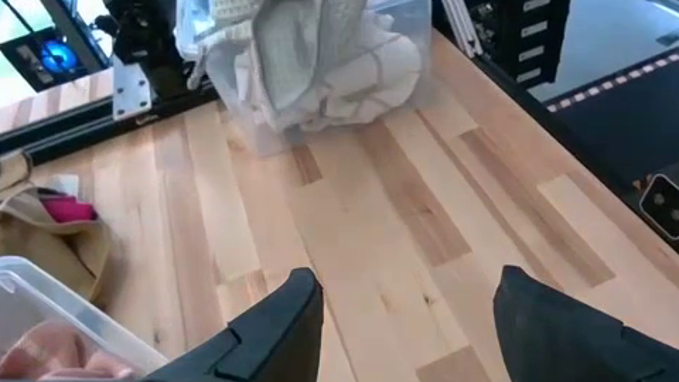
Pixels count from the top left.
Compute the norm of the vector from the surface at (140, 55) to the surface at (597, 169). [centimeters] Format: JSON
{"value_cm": 53.3}
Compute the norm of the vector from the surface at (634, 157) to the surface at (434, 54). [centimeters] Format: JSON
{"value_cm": 118.0}
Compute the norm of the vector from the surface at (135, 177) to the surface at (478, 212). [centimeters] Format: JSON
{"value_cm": 39.9}
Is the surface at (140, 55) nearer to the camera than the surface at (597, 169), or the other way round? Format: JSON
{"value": "surface at (597, 169)"}
